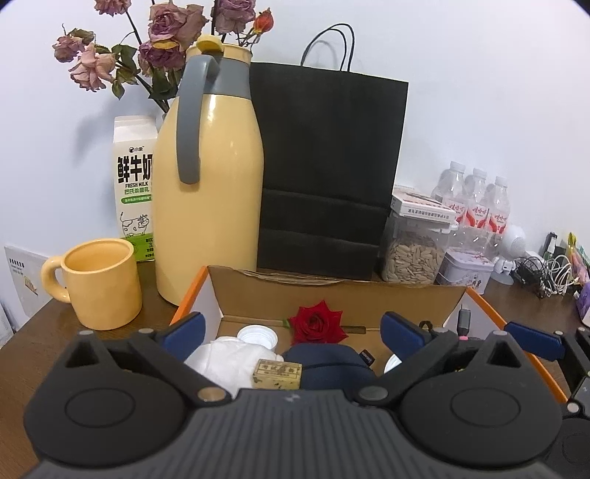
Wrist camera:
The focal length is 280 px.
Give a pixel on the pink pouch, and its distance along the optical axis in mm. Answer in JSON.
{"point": null, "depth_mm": null}
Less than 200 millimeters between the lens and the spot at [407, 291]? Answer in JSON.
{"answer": false}
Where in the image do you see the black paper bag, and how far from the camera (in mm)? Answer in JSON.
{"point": [325, 165], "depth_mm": 398}
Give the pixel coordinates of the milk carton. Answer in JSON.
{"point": [135, 184]}
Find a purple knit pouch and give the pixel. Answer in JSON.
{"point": null}
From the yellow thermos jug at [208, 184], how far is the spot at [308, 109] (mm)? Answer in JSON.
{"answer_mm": 207}
